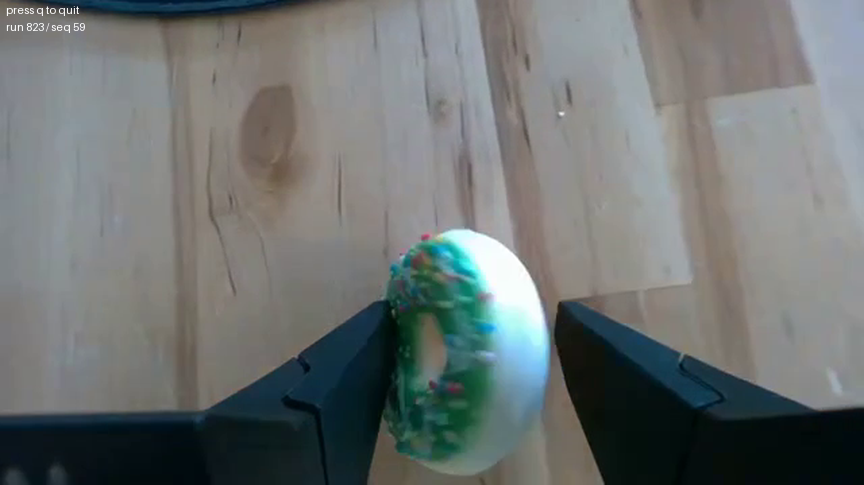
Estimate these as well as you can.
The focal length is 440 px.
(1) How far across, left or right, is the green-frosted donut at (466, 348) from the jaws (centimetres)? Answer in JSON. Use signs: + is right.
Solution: {"right_cm": -0.5}
